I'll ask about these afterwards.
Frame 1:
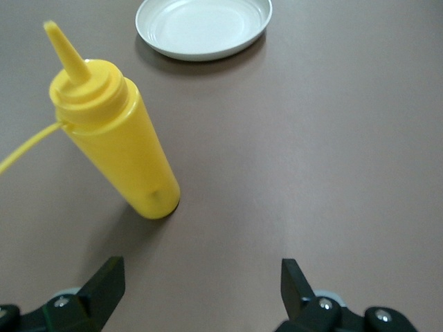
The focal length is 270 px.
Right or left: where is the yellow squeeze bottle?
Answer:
left
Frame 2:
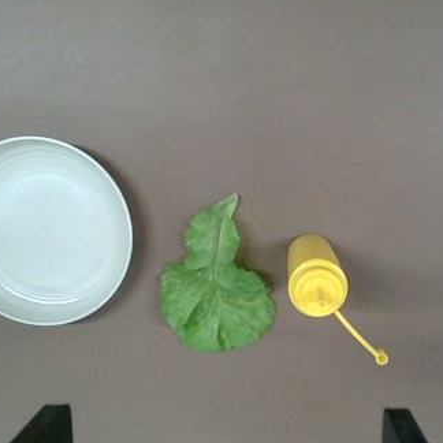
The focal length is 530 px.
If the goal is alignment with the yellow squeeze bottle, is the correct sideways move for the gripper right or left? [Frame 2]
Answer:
right
